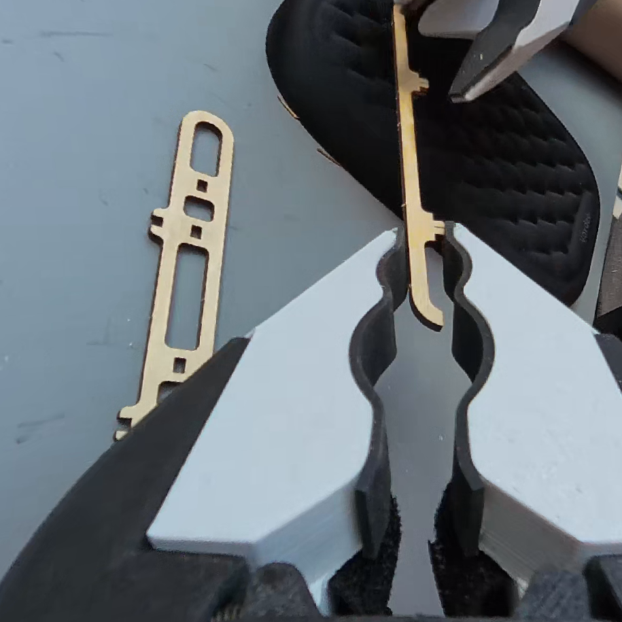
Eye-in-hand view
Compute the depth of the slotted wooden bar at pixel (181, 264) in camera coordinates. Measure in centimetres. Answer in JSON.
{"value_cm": 17.3}
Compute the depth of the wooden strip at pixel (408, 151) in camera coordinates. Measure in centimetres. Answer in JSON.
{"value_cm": 14.4}
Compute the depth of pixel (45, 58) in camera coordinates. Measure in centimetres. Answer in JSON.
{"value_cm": 17.5}
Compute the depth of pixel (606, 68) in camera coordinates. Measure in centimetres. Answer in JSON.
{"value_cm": 35.5}
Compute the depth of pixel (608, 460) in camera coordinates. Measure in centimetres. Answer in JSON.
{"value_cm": 6.7}
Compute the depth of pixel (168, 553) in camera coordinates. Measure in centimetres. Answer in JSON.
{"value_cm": 7.0}
